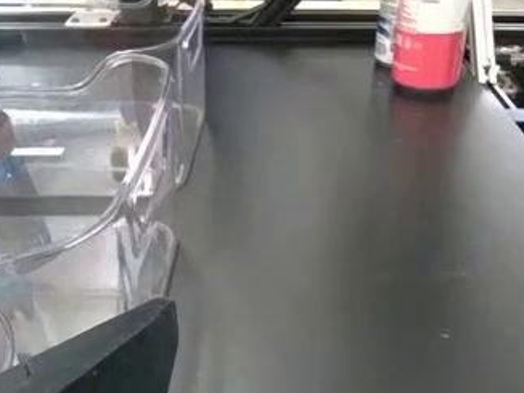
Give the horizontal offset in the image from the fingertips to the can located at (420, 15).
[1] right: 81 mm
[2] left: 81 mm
1
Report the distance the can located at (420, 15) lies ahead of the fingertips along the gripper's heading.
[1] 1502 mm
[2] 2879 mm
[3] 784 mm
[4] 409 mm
4
